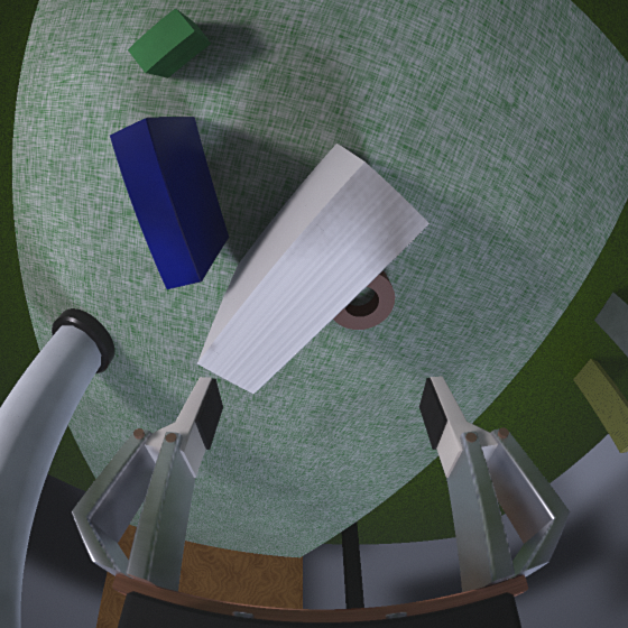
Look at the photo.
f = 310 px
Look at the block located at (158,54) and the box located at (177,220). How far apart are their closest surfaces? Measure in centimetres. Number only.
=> 4.0
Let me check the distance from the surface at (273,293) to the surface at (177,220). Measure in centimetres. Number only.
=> 8.0
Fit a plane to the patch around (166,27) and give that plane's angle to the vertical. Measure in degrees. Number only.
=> 90
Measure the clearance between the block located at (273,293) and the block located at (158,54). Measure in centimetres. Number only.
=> 12.9
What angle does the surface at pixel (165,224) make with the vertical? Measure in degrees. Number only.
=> 90
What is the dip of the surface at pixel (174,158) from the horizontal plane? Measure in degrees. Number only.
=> 90
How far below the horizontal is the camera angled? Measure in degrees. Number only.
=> 56
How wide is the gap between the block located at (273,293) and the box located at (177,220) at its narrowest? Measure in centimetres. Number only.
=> 2.1
